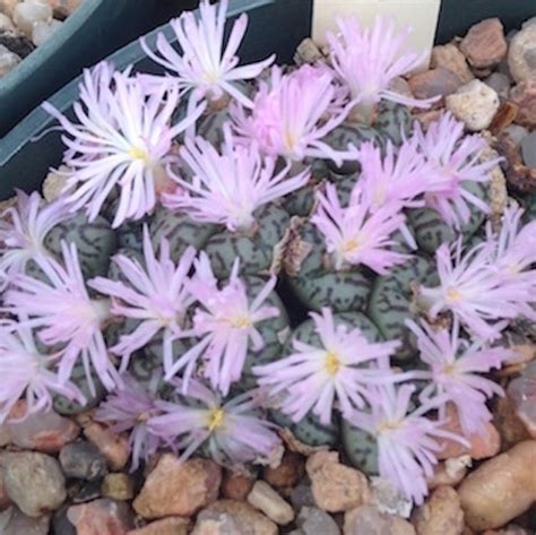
From the lens, the brown pebble at <485, 43> is about 27 centimetres away.
The depth of the pebble at <179, 488> is 23 centimetres.
The camera is separated from point <484, 49> by 27 centimetres.
The photo places the pink flower at <119, 141> at a depth of 23 centimetres.
The distance from the camera to the small white stone at <474, 104> is 25 centimetres.
Along the camera's viewing axis, the gray rock at <83, 462> is 24 centimetres out.
The offset in depth of point <458, 83> relative to point <96, 351> is 4 centimetres.
